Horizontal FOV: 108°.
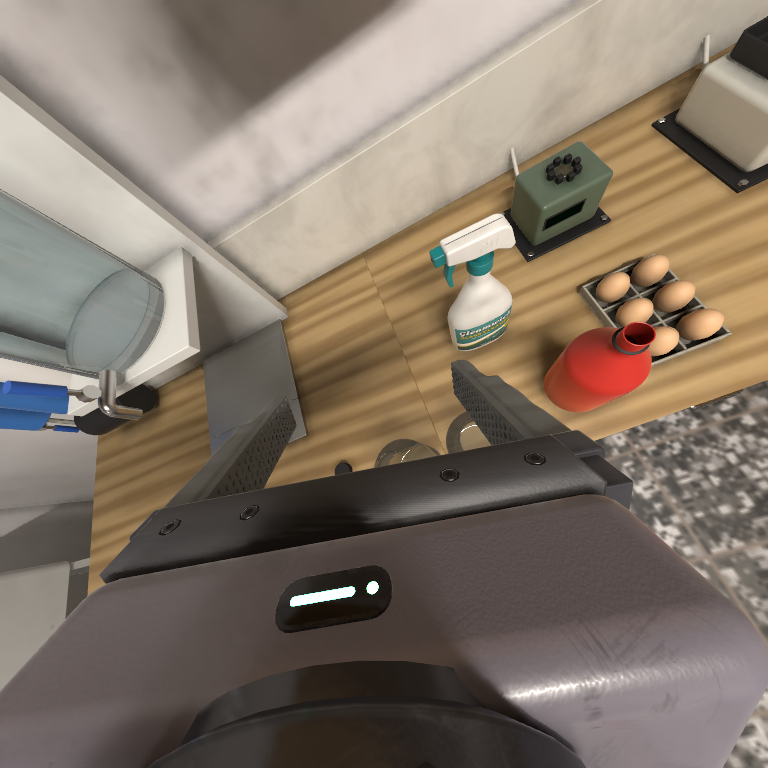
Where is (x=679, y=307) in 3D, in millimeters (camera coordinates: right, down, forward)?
(458, -119, 424)

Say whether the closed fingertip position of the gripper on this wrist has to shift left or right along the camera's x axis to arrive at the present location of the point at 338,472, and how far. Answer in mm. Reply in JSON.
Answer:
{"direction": "left", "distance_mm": 82}

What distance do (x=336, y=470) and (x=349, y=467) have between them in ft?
0.09

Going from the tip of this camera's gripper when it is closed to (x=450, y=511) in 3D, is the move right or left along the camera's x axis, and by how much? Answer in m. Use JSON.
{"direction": "right", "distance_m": 0.022}

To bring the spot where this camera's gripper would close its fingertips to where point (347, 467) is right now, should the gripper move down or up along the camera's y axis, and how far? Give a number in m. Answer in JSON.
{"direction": "down", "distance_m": 0.157}

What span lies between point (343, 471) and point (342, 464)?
0.044 ft

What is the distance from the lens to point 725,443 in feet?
3.35

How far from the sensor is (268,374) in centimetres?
66.9

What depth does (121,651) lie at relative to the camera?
0.04 m

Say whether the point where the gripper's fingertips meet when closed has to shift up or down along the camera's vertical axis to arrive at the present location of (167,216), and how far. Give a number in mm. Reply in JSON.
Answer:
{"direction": "up", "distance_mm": 277}

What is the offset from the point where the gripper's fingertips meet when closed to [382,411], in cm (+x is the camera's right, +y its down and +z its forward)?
(0.5, 4.9, 37.8)

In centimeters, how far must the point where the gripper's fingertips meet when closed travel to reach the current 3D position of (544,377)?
42.0

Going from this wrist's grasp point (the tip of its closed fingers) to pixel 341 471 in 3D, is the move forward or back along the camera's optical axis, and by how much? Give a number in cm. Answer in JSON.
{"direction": "forward", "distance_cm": 35.4}

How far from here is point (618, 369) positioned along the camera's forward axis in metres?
0.31

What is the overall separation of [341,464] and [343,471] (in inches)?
0.56

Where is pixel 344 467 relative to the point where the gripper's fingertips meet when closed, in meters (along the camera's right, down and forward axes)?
(-0.069, 0.158, 0.355)

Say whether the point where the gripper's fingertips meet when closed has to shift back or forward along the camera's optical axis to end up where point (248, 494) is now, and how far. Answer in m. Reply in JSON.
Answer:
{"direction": "back", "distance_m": 0.111}

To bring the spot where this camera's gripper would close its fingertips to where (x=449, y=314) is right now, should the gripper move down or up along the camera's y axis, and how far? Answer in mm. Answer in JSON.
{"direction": "up", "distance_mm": 122}

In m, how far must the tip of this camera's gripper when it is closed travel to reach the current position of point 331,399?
0.44

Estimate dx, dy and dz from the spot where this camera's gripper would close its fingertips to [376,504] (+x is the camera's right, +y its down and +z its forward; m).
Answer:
(0.007, 0.020, -0.123)
